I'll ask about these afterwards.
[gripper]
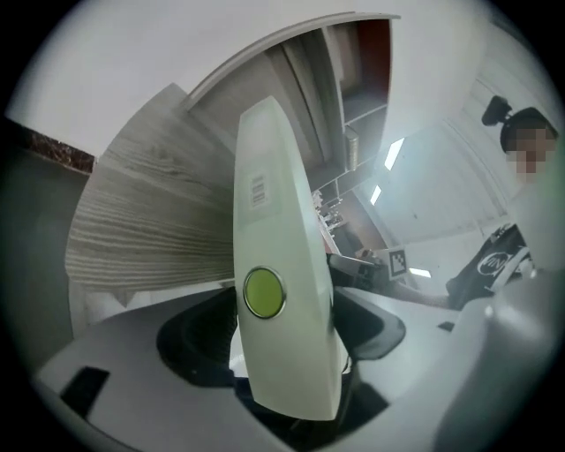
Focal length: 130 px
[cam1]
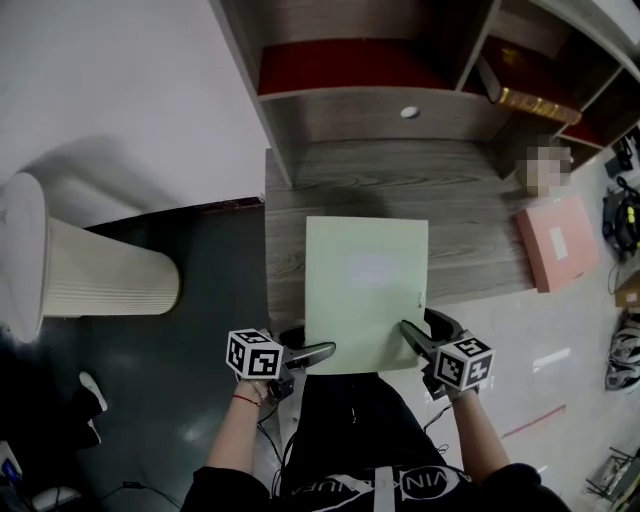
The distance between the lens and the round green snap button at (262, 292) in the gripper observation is 95 mm.
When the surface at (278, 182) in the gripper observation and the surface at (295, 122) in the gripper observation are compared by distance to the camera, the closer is the surface at (278, 182) in the gripper observation.
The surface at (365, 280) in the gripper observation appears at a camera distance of 226 mm.
